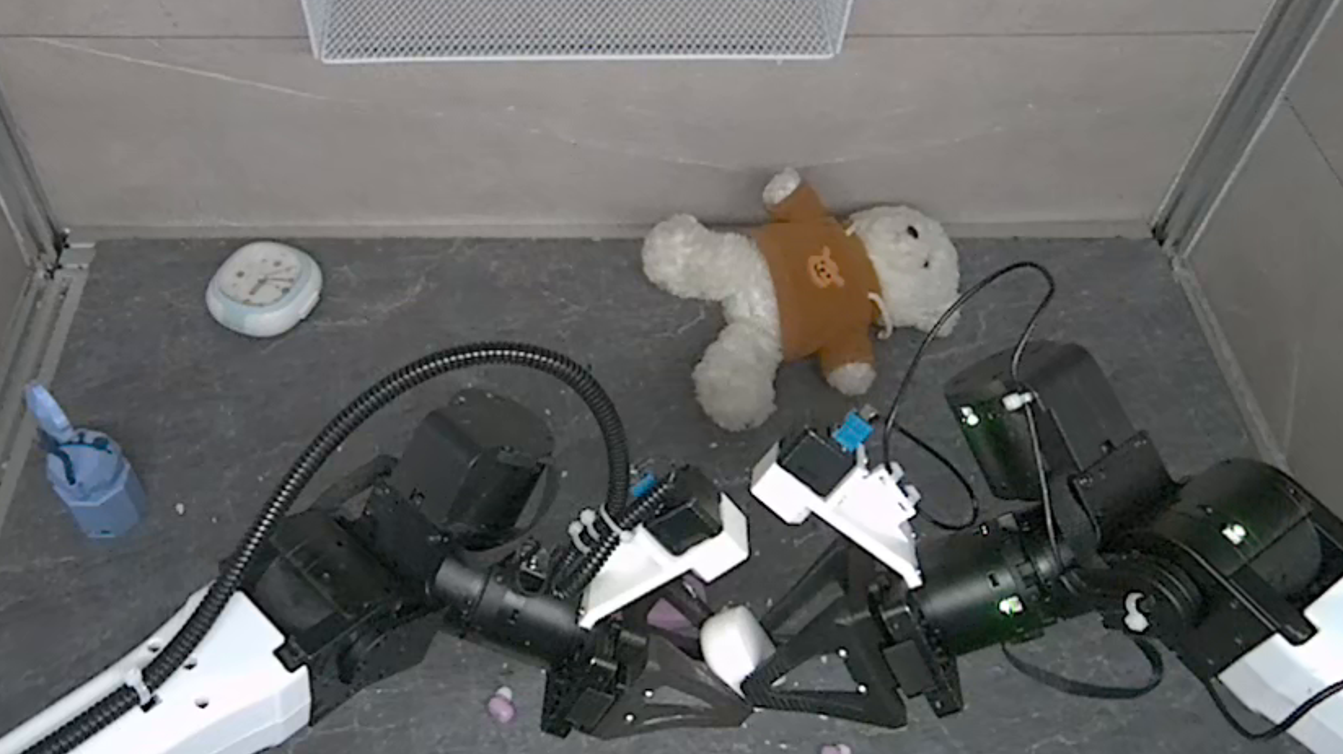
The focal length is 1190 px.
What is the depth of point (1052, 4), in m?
1.09
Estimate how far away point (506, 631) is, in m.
0.60
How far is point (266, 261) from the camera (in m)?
1.17
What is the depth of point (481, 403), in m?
0.58
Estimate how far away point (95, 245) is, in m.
1.26
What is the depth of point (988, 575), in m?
0.56
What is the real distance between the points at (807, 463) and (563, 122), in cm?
66.6
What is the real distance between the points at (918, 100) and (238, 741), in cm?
89.7
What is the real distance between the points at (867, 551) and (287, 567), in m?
0.27
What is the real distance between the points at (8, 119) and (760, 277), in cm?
73.6
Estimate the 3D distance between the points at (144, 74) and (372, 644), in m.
0.76
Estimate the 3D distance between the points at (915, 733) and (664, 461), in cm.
47.5
